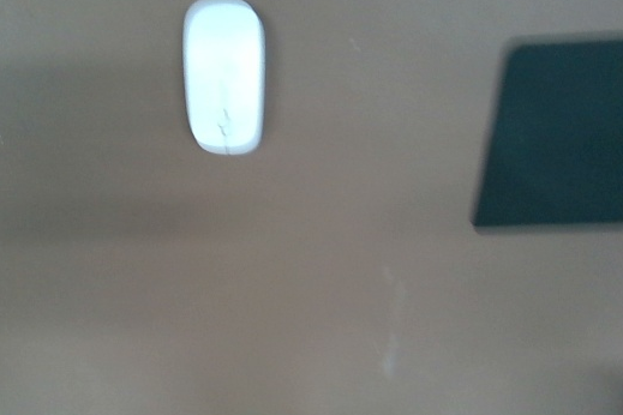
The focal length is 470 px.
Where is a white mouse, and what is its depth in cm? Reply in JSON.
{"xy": [225, 44], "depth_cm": 35.1}
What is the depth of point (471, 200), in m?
0.419
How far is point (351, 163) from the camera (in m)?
0.406
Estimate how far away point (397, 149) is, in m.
0.398
